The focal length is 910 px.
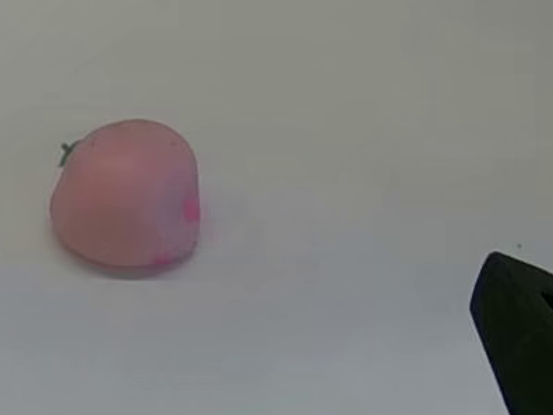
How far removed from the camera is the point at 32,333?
1.069 ft

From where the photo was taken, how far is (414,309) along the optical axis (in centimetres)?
36.5

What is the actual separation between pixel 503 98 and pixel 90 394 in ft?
0.886

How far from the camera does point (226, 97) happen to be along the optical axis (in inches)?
18.03

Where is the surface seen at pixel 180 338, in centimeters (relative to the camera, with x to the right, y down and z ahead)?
(-3.6, 4.8, 33.5)

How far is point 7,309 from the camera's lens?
332 millimetres

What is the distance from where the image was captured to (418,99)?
477 millimetres

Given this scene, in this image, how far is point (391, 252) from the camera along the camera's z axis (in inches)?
15.27

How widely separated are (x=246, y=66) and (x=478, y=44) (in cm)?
12.5

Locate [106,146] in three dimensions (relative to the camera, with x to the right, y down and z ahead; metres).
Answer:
(-0.066, -0.024, 0.350)

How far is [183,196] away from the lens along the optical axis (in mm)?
353

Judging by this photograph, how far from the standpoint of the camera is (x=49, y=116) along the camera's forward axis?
0.429m

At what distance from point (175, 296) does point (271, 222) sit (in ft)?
0.198

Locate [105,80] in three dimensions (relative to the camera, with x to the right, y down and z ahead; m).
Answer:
(-0.087, -0.064, 0.459)

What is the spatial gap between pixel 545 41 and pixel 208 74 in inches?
7.16

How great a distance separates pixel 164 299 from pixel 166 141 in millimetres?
60

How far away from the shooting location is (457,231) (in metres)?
0.403
